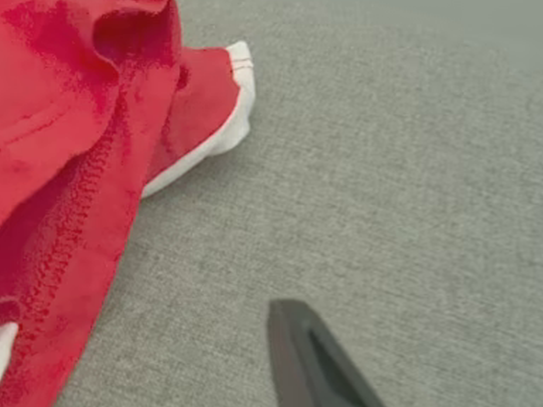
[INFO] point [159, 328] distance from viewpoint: 0.171 m
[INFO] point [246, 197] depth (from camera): 0.216 m
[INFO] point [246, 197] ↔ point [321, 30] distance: 0.133 m
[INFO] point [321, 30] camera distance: 0.324 m
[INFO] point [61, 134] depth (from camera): 0.162 m
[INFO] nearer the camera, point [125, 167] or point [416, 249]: point [125, 167]
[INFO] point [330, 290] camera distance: 0.195 m
